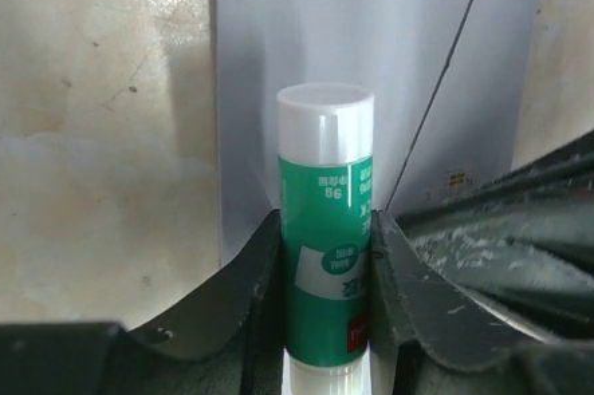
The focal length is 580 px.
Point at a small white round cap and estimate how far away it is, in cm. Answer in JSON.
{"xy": [325, 386], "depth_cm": 13.0}
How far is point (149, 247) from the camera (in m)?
0.135
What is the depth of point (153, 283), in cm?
13.8
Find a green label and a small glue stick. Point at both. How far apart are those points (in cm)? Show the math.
Green label: at (325, 192), depth ≈ 11.2 cm
Small glue stick: at (325, 110), depth ≈ 10.7 cm
Difference in the image plane ≈ 1.5 cm
Depth difference = 11.2 - 10.7 = 0.5 cm
Total distance = sqrt(difference in the image plane^2 + depth difference^2) = sqrt(1.5^2 + 0.5^2) = 1.6 cm
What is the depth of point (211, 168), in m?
0.138
